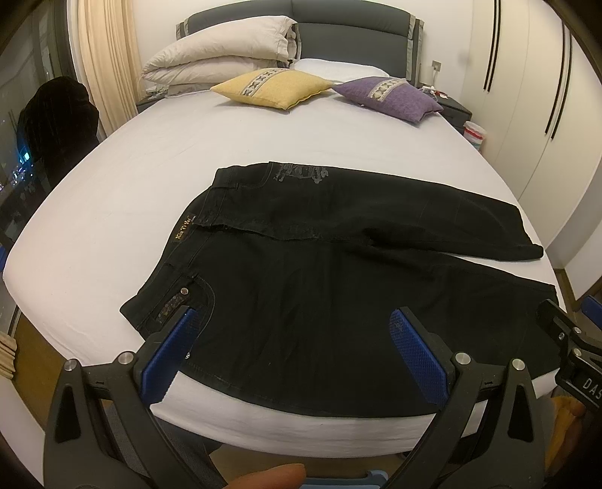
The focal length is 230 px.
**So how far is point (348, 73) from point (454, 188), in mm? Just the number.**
1130

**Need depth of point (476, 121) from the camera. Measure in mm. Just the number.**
1307

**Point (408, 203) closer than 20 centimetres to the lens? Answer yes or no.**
No.

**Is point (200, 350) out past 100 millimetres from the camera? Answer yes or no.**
Yes.

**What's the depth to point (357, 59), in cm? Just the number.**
122.2

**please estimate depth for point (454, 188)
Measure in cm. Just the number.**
44.7

